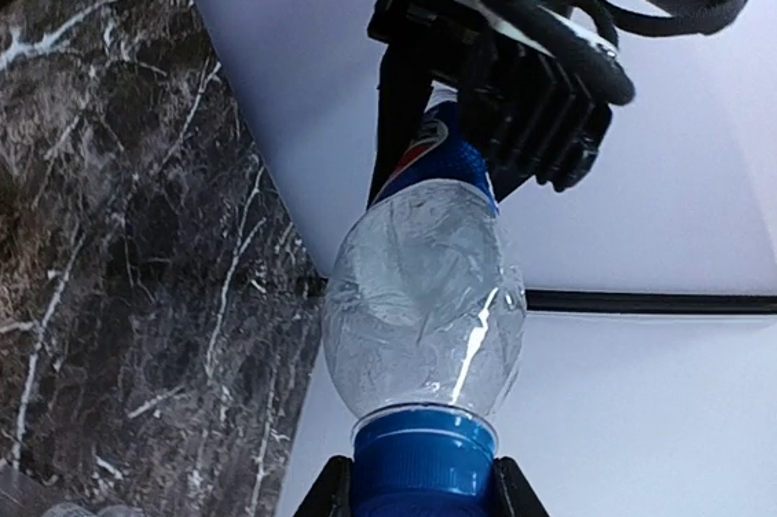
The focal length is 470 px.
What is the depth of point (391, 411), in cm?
8.8
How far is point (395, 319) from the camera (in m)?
0.103
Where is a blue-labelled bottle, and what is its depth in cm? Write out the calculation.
Pixel: (425, 293)
Endpoints: (325, 299), (519, 331)
Apparent span = √((519 − 325)² + (331 − 299)²) = 197 px
Physical span ≈ 4.9 cm
Distance from the camera = focal length × physical span / apparent span = 470 × 4.9 / 197 = 11.7 cm
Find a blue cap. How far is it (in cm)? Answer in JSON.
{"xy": [422, 458], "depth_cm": 8.0}
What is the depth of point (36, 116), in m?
0.255
